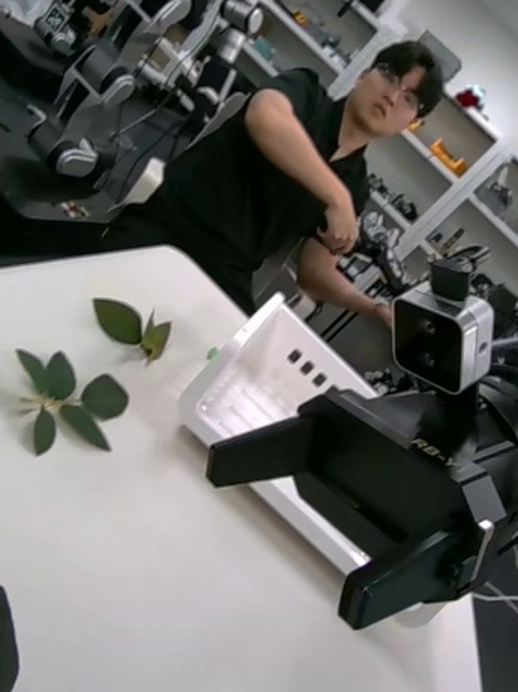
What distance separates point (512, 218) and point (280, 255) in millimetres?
4501

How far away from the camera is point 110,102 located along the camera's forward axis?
6.980 ft

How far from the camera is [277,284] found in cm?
161.7

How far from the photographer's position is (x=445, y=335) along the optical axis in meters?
0.259

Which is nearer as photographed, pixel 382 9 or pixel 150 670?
pixel 150 670

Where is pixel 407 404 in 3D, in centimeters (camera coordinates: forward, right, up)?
(31.1, 7.8, -3.1)

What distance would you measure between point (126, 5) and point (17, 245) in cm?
93.4

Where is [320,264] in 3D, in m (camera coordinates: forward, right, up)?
(1.520, 0.160, 0.212)

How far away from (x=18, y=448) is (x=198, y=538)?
0.182 metres

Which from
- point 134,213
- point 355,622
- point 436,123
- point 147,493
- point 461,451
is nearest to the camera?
point 355,622

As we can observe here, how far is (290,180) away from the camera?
4.494 ft

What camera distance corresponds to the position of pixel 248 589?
1.804 feet

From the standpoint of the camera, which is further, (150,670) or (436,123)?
(436,123)

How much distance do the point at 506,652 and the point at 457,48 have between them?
5.072 m

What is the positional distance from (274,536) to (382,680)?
171 millimetres

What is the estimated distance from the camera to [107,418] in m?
0.580

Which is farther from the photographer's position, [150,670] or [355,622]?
[150,670]

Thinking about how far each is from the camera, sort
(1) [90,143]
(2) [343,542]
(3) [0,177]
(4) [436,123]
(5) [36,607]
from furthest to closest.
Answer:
(4) [436,123]
(1) [90,143]
(3) [0,177]
(2) [343,542]
(5) [36,607]

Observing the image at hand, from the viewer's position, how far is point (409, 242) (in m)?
5.445

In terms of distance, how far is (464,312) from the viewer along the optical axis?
9.98 inches

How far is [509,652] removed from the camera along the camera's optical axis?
101.86 inches

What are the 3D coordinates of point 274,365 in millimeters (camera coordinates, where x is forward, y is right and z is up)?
(866, 22, -27)

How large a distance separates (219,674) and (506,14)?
6.137 m
